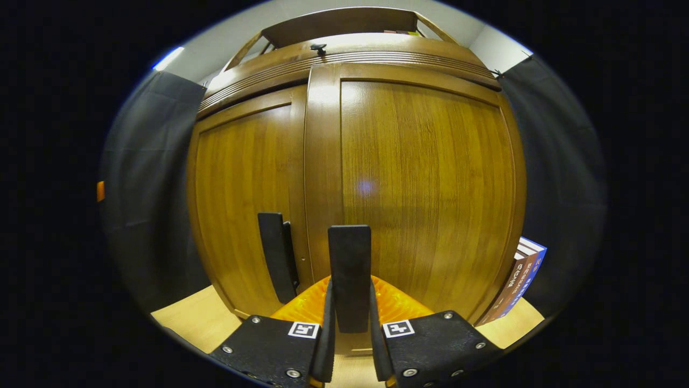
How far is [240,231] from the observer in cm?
23.0

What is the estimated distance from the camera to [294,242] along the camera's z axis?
211mm

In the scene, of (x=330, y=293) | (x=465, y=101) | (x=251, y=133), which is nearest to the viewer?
(x=330, y=293)

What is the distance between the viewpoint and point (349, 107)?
15.7 cm

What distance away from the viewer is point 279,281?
0.20 metres

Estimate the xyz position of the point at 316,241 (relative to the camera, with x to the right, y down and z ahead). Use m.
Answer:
(-0.030, 0.050, 0.171)

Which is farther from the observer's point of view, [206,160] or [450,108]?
[206,160]

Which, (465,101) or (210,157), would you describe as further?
(210,157)

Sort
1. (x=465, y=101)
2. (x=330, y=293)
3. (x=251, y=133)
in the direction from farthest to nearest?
(x=251, y=133), (x=465, y=101), (x=330, y=293)

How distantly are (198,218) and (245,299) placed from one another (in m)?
0.21

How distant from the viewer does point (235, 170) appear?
8.59 inches

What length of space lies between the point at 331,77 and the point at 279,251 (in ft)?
0.79

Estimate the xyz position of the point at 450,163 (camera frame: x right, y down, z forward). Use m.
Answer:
(0.113, -0.042, 0.158)

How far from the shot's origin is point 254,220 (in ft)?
0.73

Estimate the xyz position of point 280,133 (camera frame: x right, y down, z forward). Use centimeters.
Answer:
(-8.6, -9.6, 20.2)

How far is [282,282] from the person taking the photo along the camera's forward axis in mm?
197

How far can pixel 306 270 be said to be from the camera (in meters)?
0.21

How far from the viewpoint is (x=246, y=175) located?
216mm

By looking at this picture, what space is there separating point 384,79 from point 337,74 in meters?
0.05

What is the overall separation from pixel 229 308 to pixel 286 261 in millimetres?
362

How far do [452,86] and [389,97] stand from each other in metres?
0.09

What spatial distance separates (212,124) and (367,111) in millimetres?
282

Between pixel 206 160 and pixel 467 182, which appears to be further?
pixel 206 160
